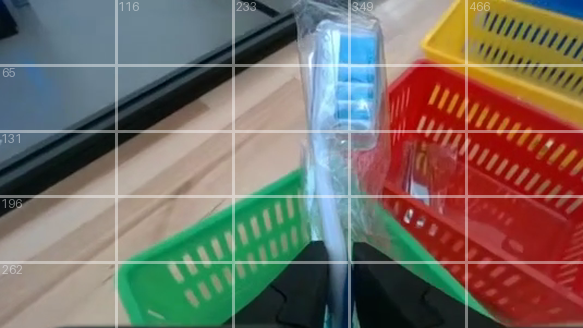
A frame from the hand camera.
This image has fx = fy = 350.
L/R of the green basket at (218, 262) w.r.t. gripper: Left.
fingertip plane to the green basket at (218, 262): 5.6 cm.
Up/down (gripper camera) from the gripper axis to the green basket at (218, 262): Down.
